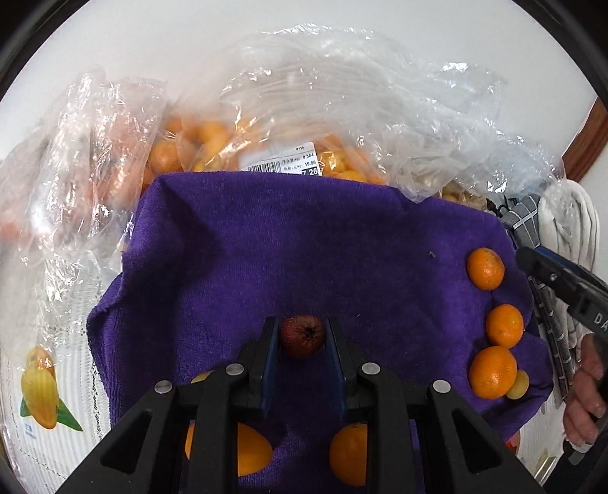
[request] How much distance separates the camera from the purple towel at (298, 251)? Give it in inches. Number only.
[reply] 6
[request] What's the camera's distance to the small dark red fruit at (303, 334)? Give it in inches. Number only.
[reply] 4
[request] For this image, determine the depth of the point at (194, 293). Give it in inches. Number only.
[reply] 5
[request] how far away is the point at (388, 371) from the camera in this shot
Give it in inches. Number only.
[reply] 3
[request] What's the range from the camera to the point at (241, 126)? Give it in inches. Number only.
[reply] 6
